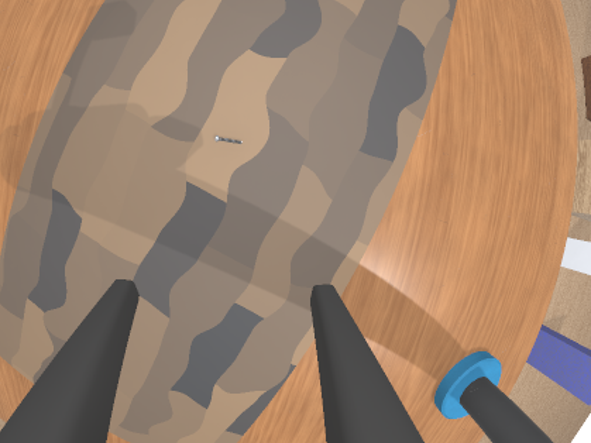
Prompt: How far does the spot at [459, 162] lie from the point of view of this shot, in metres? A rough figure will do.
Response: ~0.26 metres.

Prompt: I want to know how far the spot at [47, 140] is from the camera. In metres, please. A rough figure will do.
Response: ~0.20 metres.

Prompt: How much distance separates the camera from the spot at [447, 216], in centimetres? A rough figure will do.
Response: ~26 centimetres.

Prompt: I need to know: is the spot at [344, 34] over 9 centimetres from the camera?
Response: Yes.

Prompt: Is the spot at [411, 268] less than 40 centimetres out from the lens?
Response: Yes.

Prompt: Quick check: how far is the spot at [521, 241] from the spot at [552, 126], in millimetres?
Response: ~150 millimetres.

